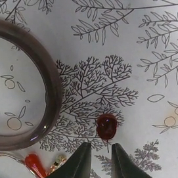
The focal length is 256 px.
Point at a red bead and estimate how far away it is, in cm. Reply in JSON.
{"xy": [106, 125], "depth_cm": 15.1}
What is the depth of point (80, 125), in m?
0.157
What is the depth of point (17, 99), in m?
0.153
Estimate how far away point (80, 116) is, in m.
0.155
